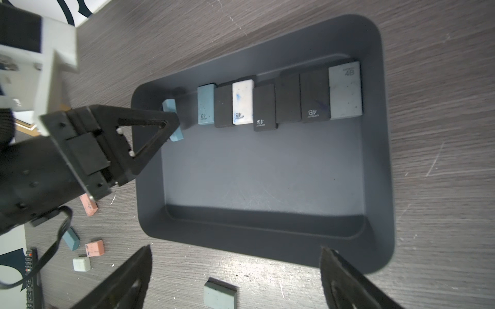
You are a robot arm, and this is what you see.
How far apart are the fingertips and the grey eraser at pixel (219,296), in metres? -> ~0.18 m
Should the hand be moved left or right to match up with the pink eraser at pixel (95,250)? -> left
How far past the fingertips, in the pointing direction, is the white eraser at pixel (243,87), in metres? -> ~0.15 m
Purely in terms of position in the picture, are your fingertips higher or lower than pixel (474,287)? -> higher
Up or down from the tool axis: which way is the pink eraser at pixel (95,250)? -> down
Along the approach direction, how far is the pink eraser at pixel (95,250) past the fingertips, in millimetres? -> ~161 mm
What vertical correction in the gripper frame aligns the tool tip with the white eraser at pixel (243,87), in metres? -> up by 0.06 m
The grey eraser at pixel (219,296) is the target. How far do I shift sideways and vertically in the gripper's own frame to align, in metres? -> left by 0.03 m; down by 0.16 m
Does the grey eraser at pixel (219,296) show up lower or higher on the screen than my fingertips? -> lower
